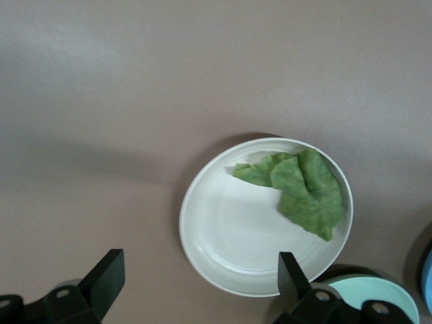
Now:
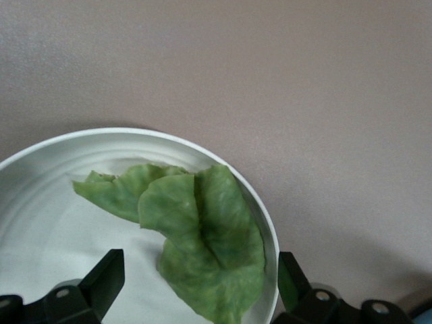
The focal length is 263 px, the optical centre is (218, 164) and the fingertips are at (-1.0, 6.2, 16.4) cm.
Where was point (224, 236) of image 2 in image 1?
[318, 186]
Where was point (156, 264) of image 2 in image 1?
[278, 207]
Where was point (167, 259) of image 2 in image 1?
[286, 203]
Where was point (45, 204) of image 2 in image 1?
[216, 185]
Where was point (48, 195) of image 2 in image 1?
[217, 179]
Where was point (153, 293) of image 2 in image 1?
[278, 223]
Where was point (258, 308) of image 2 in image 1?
[341, 226]
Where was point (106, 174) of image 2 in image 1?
[244, 163]
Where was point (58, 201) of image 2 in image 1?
[222, 181]
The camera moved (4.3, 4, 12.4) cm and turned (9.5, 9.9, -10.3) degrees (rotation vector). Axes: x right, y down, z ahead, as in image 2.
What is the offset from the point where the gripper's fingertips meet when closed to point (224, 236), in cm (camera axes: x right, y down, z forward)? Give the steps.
Match in image 1: (318, 186)
Lens distortion: small
With the camera's turn undone = (318, 186) rotated by (-9.5, -9.9, 10.3) degrees = (262, 242)
Shift in x = 262 - 224 = 38 px
Pixels from centre = 262 - 218 = 44 px
Depth = (focal length * move right - pixels from centre * move ahead) / shift = (263 * 4.3 - 44 * 12.4) / 38 = (1130.9 - 545.6) / 38 = 585.3 / 38 = 15.4 cm
Right of the camera = (x - centre x) * depth / focal length = (224 - 218) * 15.4 / 263 = 0.4 cm
Down from the camera = (y - centre y) * depth / focal length = (236 - 164) * 15.4 / 263 = 4.2 cm
From the fingertips = (right, down, depth) - fingertips = (0.4, 4.2, 15.4) - (-1.0, 6.2, 16.4) = (1.4, -2.0, -1.0) cm
If I closed now, would that point be between the fingertips? no
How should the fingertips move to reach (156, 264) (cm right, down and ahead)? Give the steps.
Match in image 1: (278, 207)
Lens distortion: small
With the camera's turn undone = (278, 207) rotated by (-9.5, -9.9, 10.3) degrees = (221, 258)
Shift in x = 221 - 156 = 65 px
Pixels from centre = 221 - 218 = 3 px
Depth = (focal length * move right - pixels from centre * move ahead) / shift = (263 * 4.3 - 3 * 12.4) / 65 = (1130.9 - 37.2) / 65 = 1093.7 / 65 = 16.8 cm
Right of the camera = (x - centre x) * depth / focal length = (156 - 218) * 16.8 / 263 = -4.0 cm
Down from the camera = (y - centre y) * depth / focal length = (264 - 164) * 16.8 / 263 = 6.4 cm
From the fingertips = (right, down, depth) - fingertips = (-4.0, 6.4, 16.8) - (-1.0, 6.2, 16.4) = (-3.0, 0.2, 0.4) cm
If I closed now, would that point be between the fingertips? maybe
